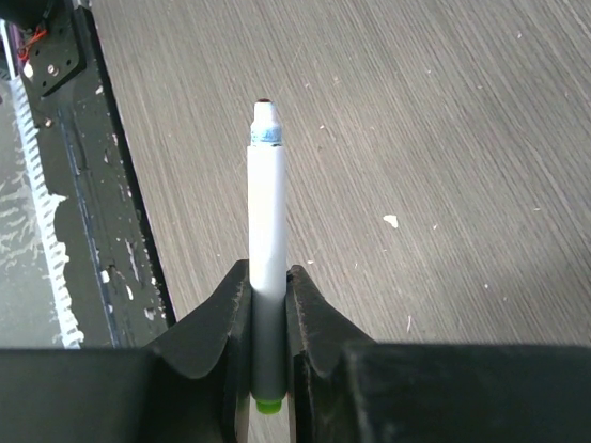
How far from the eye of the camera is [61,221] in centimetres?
43.8

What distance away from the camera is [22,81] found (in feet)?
1.592

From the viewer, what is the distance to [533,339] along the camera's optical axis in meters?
0.258

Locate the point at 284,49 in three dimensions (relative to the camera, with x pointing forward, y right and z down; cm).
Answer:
(34.5, -0.8, -12.9)

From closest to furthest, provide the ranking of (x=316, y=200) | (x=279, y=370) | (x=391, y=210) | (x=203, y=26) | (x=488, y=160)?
(x=279, y=370)
(x=488, y=160)
(x=391, y=210)
(x=316, y=200)
(x=203, y=26)

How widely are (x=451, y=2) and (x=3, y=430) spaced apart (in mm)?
325

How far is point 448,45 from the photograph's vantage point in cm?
29.1

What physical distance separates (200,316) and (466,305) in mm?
216

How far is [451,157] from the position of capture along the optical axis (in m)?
0.284

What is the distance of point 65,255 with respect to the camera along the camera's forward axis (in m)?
0.432

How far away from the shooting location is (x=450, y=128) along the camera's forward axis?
11.27 inches

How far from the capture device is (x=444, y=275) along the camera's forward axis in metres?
0.281

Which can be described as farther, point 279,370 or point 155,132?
point 155,132

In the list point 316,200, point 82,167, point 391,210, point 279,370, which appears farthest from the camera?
point 82,167

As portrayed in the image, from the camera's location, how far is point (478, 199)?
276mm

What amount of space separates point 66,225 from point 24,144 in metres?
0.118

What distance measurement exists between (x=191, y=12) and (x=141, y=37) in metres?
0.059

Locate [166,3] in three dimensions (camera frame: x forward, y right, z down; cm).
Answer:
(40.5, -11.6, -19.5)

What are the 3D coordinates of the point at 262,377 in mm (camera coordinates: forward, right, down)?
(113, -8, 38)

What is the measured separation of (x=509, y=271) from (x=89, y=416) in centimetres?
27.1
